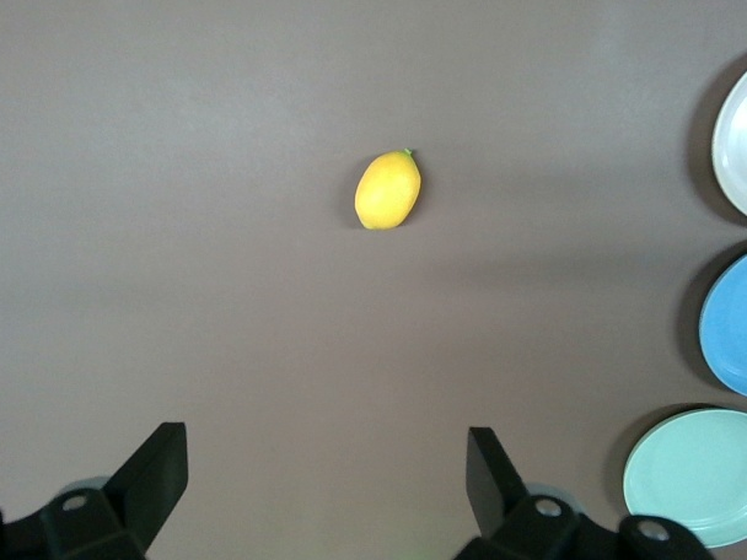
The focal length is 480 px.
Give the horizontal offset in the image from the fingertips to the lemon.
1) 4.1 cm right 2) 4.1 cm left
1)
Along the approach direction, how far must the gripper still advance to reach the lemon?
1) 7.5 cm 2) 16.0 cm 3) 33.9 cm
3)
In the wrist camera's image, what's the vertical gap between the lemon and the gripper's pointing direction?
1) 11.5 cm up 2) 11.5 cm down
1)
